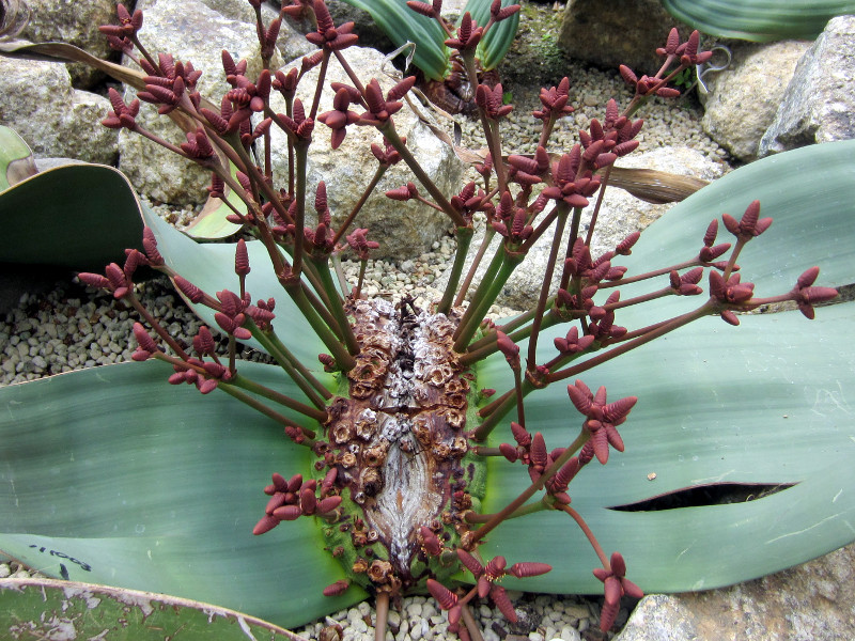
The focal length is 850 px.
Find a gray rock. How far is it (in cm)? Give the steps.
Pixel: (607, 222)
Endpoints: (440, 288), (703, 156)
Apparent span = √((703 − 440)² + (288 − 156)²) = 294 px
Physical span ≈ 27.9 cm
Distance from the camera = focal length × physical span / apparent span = 850 × 27.9 / 294 = 80.7 cm
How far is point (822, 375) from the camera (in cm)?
55.6
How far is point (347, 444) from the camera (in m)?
0.572
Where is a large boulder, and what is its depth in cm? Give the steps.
Pixel: (360, 167)
Endpoints: (298, 62), (426, 250)
Apparent span = √((426 − 298)² + (250 − 62)²) = 227 px
Physical span ≈ 22.0 cm
Distance from the camera = focal length × physical span / apparent span = 850 × 22.0 / 227 = 82.4 cm
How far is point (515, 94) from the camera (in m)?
1.049
